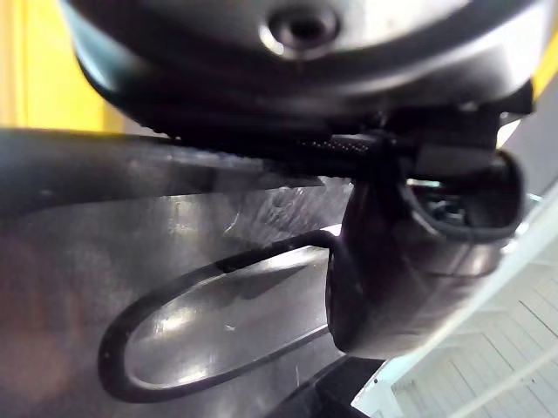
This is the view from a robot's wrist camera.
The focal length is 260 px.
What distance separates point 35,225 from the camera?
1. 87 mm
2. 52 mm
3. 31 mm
2. 52 mm
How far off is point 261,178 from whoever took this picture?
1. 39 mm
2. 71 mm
2. 71 mm
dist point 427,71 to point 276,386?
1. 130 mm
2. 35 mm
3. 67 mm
1. 130 mm
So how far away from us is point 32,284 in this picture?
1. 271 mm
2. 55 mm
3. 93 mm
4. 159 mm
2. 55 mm
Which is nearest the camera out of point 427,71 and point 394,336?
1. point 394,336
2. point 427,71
2. point 427,71
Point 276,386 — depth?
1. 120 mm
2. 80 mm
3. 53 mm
1. 120 mm
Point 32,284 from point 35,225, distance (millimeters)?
14 mm
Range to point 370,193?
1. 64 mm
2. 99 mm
1. 64 mm
